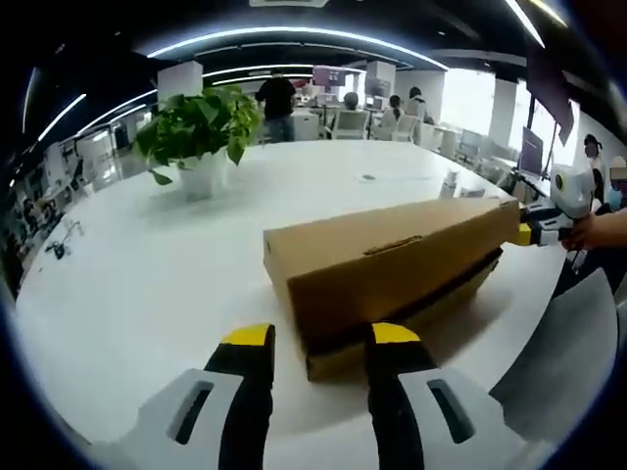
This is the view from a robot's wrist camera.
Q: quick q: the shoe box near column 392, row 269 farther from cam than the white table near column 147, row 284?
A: No.
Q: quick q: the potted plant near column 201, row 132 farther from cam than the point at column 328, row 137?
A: No.
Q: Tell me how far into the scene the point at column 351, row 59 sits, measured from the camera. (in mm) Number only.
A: 4566
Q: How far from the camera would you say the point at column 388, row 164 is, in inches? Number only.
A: 29.6
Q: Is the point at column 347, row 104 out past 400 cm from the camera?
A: No.
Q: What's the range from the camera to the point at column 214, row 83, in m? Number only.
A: 4.420
